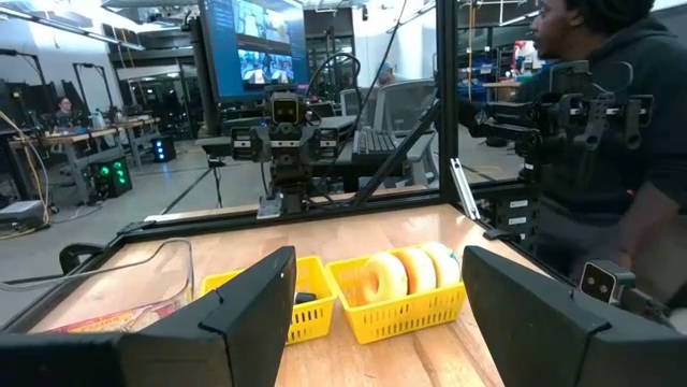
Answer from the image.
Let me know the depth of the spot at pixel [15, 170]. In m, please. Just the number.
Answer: 3.755
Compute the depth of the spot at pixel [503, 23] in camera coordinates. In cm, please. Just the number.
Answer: 430.5
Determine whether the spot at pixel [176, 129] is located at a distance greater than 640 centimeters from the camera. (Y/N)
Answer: N.
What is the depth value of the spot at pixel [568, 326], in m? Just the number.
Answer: 0.063
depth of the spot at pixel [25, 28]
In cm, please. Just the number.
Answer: 406.4
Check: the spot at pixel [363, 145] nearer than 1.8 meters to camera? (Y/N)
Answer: Y.
